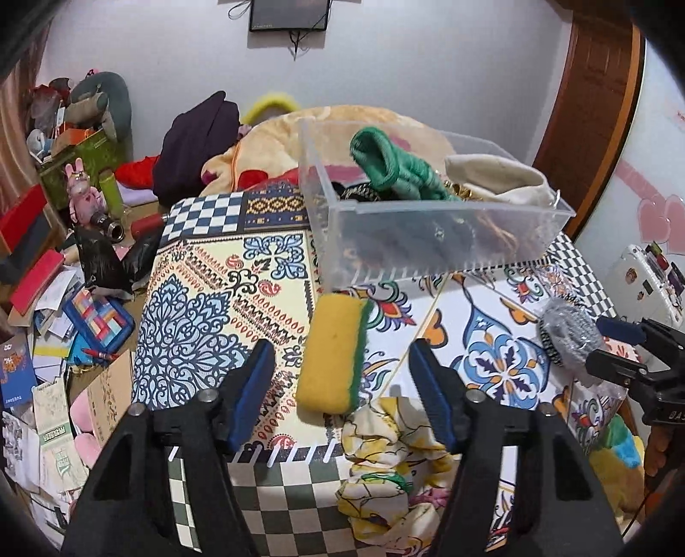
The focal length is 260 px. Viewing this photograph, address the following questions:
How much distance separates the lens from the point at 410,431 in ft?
0.378

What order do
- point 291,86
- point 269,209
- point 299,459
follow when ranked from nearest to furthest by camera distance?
1. point 299,459
2. point 269,209
3. point 291,86

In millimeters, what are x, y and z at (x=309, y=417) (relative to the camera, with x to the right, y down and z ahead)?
(-19, 78, 131)

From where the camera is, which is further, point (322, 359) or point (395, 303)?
point (395, 303)

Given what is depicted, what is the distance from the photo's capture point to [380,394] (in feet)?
0.467

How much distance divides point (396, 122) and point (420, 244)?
75.5 centimetres

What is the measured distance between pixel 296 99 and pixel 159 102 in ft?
2.719

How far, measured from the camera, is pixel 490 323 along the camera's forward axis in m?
0.181

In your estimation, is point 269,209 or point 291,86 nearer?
point 269,209

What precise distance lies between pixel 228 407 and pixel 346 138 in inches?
10.15

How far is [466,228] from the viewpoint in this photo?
0.165 m

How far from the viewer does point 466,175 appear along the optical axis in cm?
23.9

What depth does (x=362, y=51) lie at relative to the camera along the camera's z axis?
107.1 centimetres

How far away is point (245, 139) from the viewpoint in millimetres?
667

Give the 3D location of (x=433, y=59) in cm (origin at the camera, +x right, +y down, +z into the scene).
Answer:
(55.0, -132.8, 113.3)

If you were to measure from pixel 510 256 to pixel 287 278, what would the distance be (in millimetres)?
204

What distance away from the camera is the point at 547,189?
0.595 feet

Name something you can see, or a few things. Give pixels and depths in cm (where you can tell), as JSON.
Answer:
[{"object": "patterned tablecloth", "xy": [206, 309], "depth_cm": 16.9}, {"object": "cream cloth", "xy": [497, 180], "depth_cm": 21.6}, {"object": "clear plastic bin", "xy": [428, 232]}, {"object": "wooden door", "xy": [587, 107]}, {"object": "beige blanket", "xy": [274, 142], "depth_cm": 65.6}]
